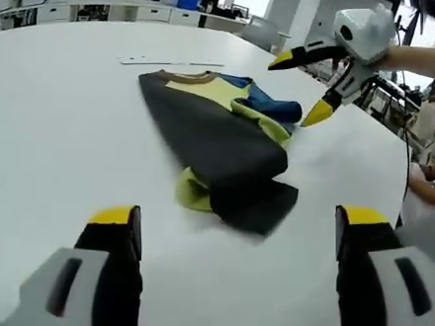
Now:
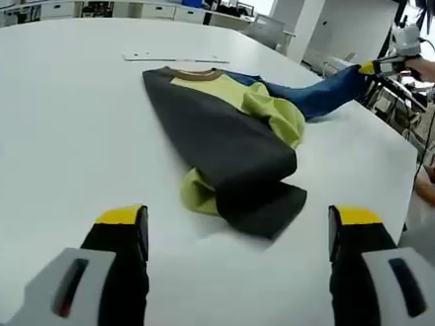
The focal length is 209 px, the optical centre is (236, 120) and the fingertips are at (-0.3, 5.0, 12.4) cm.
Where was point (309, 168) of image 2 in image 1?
[301, 166]
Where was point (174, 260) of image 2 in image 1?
[170, 257]
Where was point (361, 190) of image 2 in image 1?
[354, 187]
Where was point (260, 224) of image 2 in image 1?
[253, 221]
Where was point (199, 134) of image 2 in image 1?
[193, 135]
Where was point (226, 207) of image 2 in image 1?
[220, 205]
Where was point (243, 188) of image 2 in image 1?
[236, 185]
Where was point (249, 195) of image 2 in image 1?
[242, 192]
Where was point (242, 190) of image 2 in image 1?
[235, 187]
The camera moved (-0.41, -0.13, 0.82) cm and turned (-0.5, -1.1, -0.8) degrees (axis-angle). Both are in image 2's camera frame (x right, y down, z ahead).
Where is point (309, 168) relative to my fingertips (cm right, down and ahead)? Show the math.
In image 1: (301, 166)
Lens distortion: small
Without the rotation = (301, 166) rotated by (0.5, 1.1, 0.8) degrees = (305, 165)
Shift in x = 305 - 309 = -4 px, too small to triangulate
Depth by eye: about 28.3 cm
Right of the camera: about 10.6 cm
Down from the camera: about 6.9 cm
From the fingertips = (right, down, depth) - fingertips = (10.6, 6.9, 28.3) - (-0.3, 5.0, 12.4) = (10.9, 1.9, 15.9) cm
Between the fingers? no
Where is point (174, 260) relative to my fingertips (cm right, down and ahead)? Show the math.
In image 1: (170, 257)
Lens distortion: too large to triangulate
Depth by eye: about 13.0 cm
Right of the camera: about -4.8 cm
Down from the camera: about 10.9 cm
From the fingertips = (right, down, depth) - fingertips = (-4.8, 10.9, 13.0) - (-0.3, 5.0, 12.4) = (-4.5, 5.9, 0.6) cm
Between the fingers? no
